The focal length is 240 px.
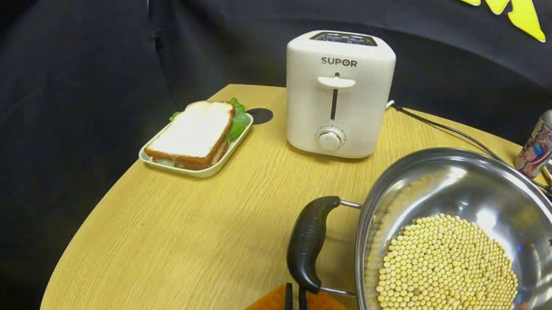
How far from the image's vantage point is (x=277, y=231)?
8.32 inches

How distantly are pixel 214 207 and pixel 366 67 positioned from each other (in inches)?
8.91

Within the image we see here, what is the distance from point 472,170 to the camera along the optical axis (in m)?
0.187

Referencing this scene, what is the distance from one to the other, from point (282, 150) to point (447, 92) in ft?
1.491

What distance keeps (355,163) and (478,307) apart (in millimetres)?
246

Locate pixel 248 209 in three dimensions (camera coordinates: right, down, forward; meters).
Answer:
(-0.029, 0.064, 0.234)

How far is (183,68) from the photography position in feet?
1.833

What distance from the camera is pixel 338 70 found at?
0.699 feet

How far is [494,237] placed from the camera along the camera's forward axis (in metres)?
0.162

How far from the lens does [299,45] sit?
219 mm

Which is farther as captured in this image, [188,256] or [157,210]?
[157,210]

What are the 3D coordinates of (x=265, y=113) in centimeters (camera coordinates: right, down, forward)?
(-1.9, -8.1, 39.2)

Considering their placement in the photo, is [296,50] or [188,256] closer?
[188,256]

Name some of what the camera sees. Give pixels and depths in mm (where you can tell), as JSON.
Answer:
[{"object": "wooden table", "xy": [164, 265], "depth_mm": 181}, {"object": "plate", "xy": [207, 171], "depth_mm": 264}, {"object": "white toaster", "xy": [339, 94], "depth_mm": 230}, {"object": "bottle", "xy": [542, 138]}, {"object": "steel pot", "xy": [492, 208], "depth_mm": 174}]

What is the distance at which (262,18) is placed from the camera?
454 millimetres

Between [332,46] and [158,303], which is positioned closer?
[158,303]

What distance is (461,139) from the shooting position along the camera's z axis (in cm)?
32.8

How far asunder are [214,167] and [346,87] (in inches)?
6.84
